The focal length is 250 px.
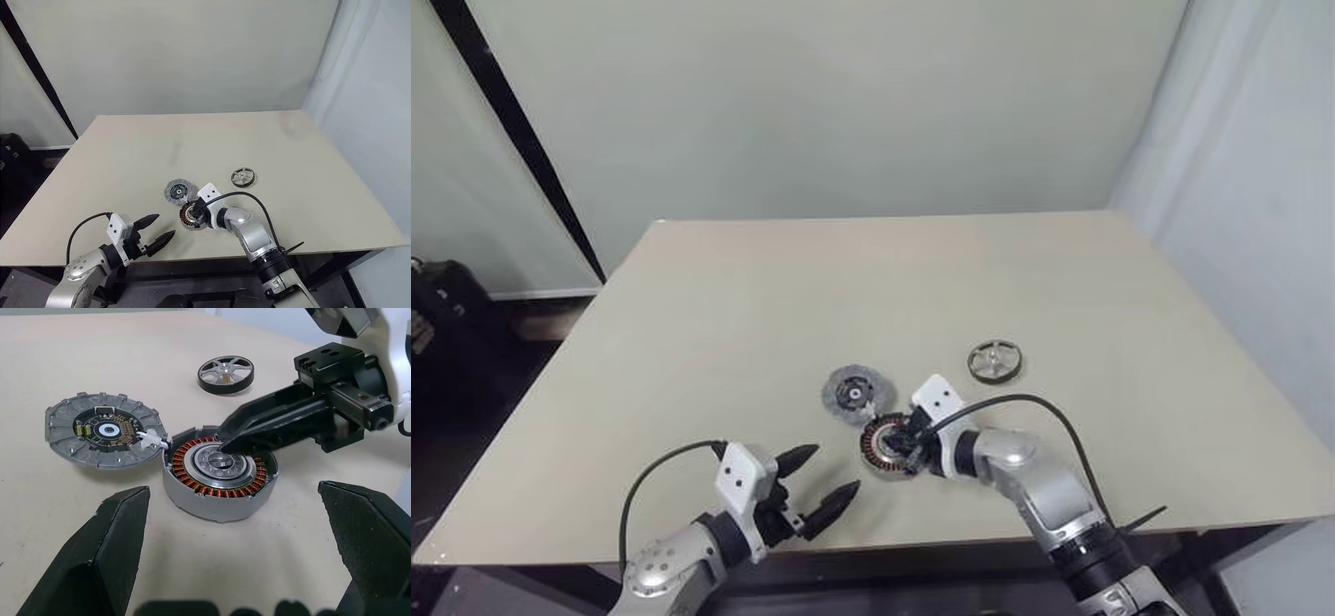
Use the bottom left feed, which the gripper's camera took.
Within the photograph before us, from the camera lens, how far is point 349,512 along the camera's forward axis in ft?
0.275

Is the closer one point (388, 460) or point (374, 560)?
point (374, 560)

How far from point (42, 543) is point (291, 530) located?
16.4cm

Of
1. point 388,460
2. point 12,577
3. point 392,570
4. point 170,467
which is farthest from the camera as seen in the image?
point 388,460

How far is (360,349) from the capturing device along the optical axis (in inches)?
5.56

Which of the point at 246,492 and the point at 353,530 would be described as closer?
the point at 353,530

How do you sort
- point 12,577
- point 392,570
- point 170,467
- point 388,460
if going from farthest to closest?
point 388,460 → point 170,467 → point 12,577 → point 392,570

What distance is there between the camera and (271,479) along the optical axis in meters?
0.174

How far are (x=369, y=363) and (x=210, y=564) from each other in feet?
0.499

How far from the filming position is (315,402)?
0.499 ft

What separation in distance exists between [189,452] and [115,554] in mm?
127

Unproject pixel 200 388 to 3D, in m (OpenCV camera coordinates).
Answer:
(-0.007, -0.102, 0.350)

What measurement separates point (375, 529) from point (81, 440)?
6.53 inches

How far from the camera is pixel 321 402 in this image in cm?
15.1

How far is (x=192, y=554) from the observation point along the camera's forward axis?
16.1 cm

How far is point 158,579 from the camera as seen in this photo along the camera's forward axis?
14.5cm

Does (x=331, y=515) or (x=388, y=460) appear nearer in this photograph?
(x=331, y=515)

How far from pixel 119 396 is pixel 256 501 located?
0.136 m

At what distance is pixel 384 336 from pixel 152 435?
15.0cm

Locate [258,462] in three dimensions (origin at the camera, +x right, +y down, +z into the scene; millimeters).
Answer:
(39, 0, 187)

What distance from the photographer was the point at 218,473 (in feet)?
0.577

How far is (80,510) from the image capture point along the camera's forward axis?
0.571 feet

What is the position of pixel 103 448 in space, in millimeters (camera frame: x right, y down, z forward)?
(-68, -9, 169)
